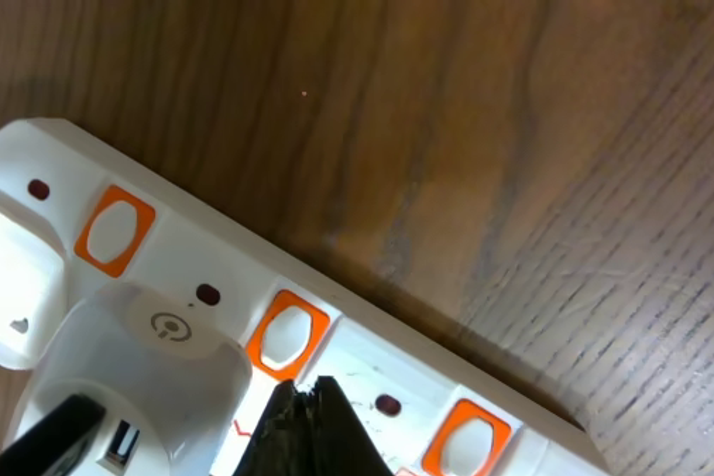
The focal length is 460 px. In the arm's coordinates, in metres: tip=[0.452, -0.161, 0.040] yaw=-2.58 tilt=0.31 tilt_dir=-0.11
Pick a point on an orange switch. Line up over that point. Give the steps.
Orange switch: at (122, 218)
Spot straight below the gripper: (317, 361)
Offset right in the picture ≈ -0.054 m
Offset up in the picture ≈ 0.036 m
Picture right, in the arm's axes = (cos(yaw), sin(yaw)) = (cos(-2.58), sin(-2.58)) = (-0.846, -0.533)
Picture up, in the arm's axes = (-sin(yaw), cos(yaw)) = (0.533, -0.846)
Move = offset right · picture right + offset up · picture up = -0.054 · (-0.846, -0.533) + 0.036 · (0.533, -0.846) = (0.065, -0.002) m
Target = tip + move = (0.452, -0.161) + (0.065, -0.002) = (0.517, -0.163) m
Distance to move = √(0.065² + (-0.002)²) = 0.065 m
Lined up to begin with (within 0.02 m)? 0.065 ≥ 0.02, so no
